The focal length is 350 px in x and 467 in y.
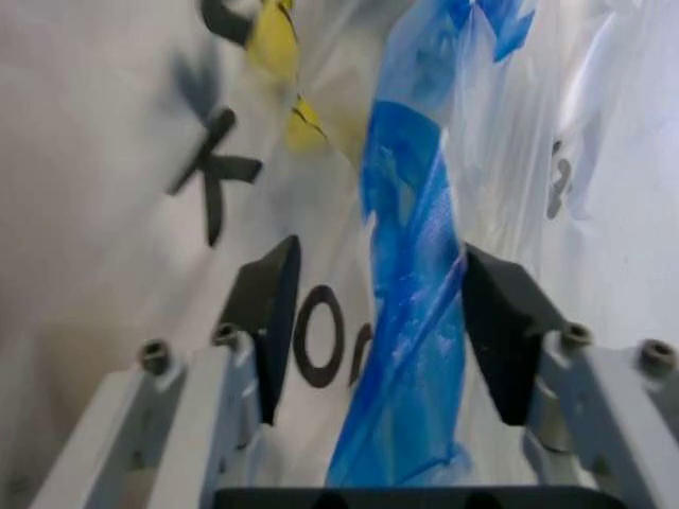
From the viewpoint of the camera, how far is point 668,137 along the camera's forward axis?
207mm

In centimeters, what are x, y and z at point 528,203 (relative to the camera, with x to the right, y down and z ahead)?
(11.9, -2.5, 20.9)

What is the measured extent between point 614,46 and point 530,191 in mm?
79

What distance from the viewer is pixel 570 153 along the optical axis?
7.75 inches

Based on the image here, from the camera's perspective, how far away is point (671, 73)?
7.96 inches

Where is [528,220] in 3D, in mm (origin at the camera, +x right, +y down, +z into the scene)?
(118, -17, 208)

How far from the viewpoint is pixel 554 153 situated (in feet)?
0.668

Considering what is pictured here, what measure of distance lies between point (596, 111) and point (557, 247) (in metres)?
0.063

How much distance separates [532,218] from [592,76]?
69 millimetres

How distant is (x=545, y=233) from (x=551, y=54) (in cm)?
8.2

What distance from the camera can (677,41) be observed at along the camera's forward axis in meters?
0.199

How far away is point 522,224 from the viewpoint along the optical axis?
0.211m

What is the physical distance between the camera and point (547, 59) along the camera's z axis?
208mm

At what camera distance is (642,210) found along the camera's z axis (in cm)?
21.8

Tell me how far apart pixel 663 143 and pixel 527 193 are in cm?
8.6

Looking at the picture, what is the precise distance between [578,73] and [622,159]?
58 millimetres

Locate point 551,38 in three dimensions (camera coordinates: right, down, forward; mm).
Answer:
(132, -100, 207)

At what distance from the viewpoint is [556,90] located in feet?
0.668
